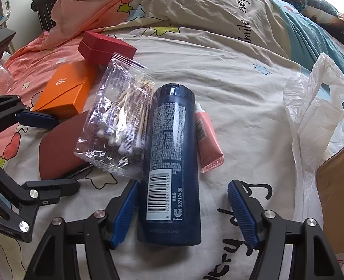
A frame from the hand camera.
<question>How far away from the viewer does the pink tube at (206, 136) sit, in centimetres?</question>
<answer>12.6 centimetres</answer>
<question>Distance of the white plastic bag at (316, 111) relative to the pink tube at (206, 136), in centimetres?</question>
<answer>13.2 centimetres</answer>
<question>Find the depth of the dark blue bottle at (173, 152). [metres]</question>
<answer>0.103 metres</answer>
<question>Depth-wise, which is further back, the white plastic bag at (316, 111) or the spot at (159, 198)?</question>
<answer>the white plastic bag at (316, 111)</answer>
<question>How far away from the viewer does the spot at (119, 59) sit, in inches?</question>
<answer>6.1 inches</answer>
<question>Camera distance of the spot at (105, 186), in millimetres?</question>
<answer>120 millimetres</answer>
